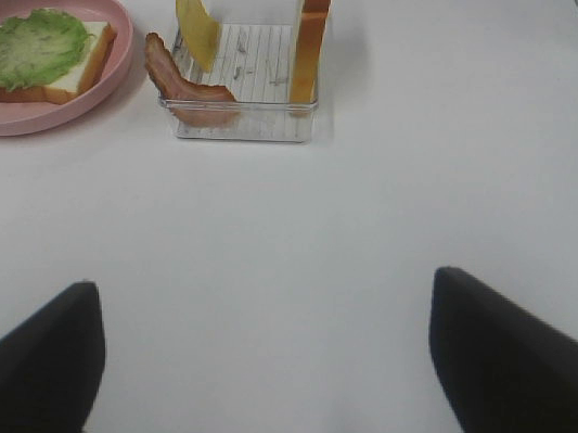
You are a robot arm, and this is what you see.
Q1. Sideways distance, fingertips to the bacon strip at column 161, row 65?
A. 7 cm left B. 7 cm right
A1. A. 7 cm left

